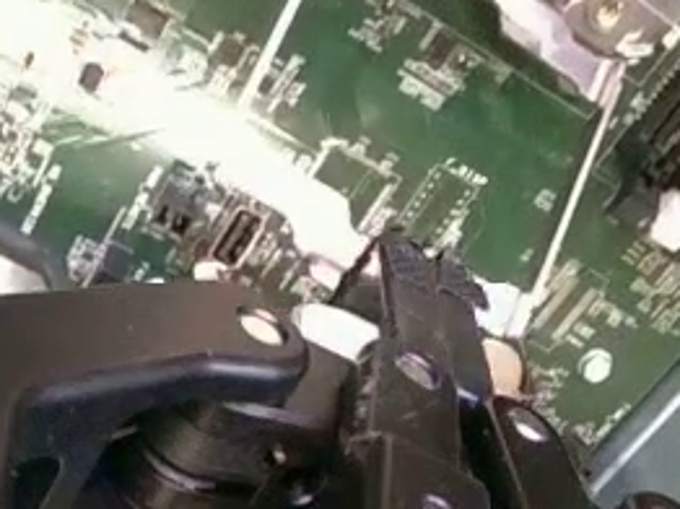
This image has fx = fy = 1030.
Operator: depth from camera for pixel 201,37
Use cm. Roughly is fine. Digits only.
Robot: 20
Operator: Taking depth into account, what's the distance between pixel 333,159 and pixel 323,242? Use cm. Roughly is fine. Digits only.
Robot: 2
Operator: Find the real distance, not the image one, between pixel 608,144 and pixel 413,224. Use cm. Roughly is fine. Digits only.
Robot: 4
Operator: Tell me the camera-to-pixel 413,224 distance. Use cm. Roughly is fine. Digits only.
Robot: 22
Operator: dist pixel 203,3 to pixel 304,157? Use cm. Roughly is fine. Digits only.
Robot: 4
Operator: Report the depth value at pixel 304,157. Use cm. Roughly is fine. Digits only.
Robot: 21
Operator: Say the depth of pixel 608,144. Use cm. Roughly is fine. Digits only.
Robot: 21
